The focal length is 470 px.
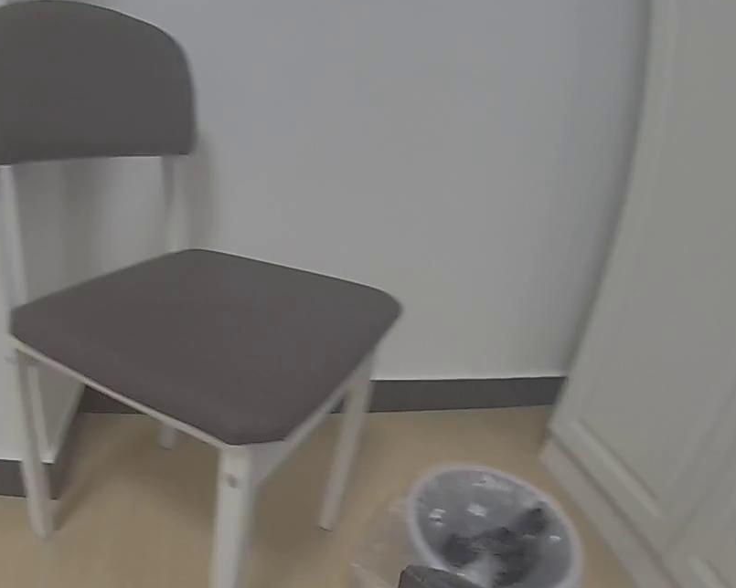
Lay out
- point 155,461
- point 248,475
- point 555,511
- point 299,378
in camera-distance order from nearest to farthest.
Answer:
1. point 248,475
2. point 299,378
3. point 555,511
4. point 155,461

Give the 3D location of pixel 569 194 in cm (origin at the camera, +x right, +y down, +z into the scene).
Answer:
(47.7, -23.0, 115.2)

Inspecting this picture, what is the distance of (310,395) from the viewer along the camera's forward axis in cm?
39.8

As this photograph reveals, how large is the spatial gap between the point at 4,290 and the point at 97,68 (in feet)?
1.006

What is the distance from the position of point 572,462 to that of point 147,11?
122.8 centimetres

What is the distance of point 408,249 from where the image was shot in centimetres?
105.6

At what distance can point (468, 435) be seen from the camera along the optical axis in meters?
1.180

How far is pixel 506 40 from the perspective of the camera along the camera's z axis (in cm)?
96.5

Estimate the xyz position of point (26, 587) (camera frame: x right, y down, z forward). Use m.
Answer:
(-0.473, 0.445, 0.495)

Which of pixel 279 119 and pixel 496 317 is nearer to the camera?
pixel 279 119

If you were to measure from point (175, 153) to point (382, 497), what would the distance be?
0.735 meters

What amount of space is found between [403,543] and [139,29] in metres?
0.751

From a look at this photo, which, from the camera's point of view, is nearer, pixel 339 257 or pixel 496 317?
pixel 339 257

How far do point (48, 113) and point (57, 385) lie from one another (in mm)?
504

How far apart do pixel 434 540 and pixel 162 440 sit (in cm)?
58.9

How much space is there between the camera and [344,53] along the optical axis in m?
0.865

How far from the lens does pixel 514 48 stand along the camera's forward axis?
0.976 meters

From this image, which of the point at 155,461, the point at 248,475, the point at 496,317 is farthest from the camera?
the point at 496,317

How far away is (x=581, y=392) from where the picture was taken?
3.395ft

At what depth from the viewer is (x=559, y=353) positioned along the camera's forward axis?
4.371 feet

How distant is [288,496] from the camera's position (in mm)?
847

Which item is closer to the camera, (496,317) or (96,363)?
(96,363)

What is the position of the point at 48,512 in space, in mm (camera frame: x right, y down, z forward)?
(-482, 351, 580)
